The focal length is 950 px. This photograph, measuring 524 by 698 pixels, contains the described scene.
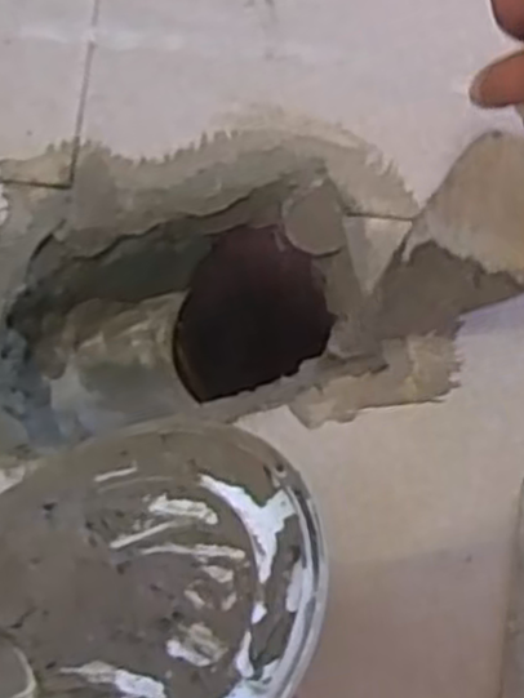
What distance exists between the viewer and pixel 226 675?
0.299 meters

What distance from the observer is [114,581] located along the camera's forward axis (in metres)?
0.338

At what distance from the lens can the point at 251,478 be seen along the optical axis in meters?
0.354

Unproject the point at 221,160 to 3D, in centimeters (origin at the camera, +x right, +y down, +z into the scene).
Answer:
(-2.0, -9.9, 52.8)

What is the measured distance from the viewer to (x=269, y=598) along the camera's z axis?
0.315 meters

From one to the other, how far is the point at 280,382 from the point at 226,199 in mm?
104

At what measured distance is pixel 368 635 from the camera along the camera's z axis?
1.453 feet

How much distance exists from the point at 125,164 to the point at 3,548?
24.4cm

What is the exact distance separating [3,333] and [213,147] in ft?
0.491

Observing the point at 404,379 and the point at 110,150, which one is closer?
the point at 404,379

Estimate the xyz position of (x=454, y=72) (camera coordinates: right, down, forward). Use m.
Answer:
(0.106, -0.148, 0.530)

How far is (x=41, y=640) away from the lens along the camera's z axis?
333 millimetres

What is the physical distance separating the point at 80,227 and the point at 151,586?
24.8 cm

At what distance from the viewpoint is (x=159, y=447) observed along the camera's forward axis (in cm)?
38.5

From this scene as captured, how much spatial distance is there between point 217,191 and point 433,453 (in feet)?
0.596

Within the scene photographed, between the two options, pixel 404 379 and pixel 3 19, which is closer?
pixel 404 379

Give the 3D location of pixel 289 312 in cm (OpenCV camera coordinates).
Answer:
(2.0, -2.3, 65.8)

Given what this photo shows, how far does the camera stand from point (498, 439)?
18.47 inches

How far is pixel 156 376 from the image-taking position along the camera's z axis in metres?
0.571

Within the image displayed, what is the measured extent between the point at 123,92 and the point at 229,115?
0.058 metres
